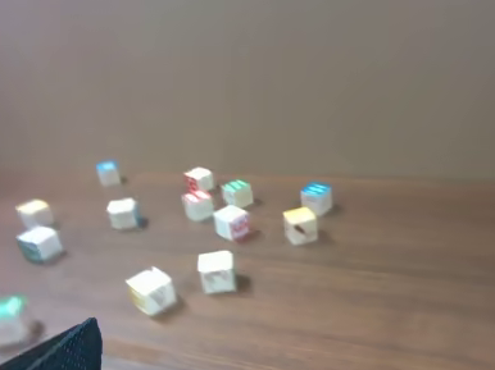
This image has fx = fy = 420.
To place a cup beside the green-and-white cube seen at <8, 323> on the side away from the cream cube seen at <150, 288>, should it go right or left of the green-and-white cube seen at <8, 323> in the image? left
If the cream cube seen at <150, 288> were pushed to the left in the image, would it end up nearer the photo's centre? no
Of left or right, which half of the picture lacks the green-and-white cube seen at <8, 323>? right
